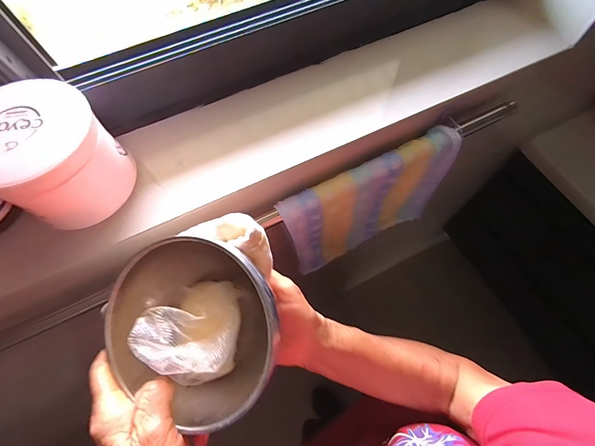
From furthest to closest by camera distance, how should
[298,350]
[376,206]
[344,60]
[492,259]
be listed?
[492,259] → [344,60] → [376,206] → [298,350]

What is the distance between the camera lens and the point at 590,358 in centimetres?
81.1

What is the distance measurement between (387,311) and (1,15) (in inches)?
55.27

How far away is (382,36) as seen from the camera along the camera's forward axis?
51.2 cm

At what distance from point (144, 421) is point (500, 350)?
1348 mm

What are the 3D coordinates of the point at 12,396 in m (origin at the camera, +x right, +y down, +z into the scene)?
(-1.101, 0.673, 1.224)

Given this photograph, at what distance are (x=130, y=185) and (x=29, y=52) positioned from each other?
162 millimetres

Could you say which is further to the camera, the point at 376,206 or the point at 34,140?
the point at 376,206

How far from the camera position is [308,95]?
602mm

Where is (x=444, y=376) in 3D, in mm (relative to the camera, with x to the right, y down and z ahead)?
(152, 159, 320)

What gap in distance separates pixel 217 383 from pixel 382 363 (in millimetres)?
164

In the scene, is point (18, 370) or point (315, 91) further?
point (18, 370)

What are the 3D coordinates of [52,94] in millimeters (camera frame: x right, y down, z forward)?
(-194, -102, 248)

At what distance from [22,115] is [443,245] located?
1.170 m

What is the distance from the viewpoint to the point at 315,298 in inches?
55.16

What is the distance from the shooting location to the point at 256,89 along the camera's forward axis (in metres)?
0.614

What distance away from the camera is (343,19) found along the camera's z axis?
0.506 metres

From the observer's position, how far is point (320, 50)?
0.549 meters

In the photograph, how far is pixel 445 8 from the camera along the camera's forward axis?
0.449m

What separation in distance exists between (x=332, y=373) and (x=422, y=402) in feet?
0.355

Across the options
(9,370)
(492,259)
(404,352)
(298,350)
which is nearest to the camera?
(298,350)

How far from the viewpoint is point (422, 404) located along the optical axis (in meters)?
0.330

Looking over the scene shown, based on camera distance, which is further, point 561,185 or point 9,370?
point 9,370
